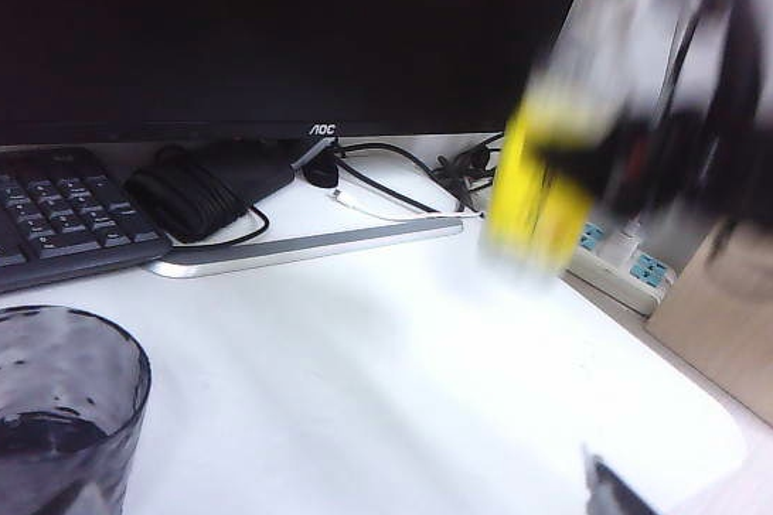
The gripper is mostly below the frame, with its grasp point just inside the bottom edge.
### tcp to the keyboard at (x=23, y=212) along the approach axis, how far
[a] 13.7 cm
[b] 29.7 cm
[b]

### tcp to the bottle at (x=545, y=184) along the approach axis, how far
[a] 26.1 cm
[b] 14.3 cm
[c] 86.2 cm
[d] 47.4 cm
[a]

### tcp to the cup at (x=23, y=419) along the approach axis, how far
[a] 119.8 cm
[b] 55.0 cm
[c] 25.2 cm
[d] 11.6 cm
[d]

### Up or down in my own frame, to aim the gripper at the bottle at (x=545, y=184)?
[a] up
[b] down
[b]

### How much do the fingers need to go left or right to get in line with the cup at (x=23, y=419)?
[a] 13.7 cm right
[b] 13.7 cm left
[b]

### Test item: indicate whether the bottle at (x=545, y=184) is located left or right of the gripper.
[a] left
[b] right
[b]

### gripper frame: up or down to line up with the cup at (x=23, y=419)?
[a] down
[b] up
[a]

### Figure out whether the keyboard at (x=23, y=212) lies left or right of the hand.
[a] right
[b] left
[b]

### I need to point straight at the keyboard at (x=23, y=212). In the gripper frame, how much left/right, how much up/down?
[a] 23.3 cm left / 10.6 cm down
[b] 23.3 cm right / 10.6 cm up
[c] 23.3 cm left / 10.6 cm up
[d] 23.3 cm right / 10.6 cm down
[a]

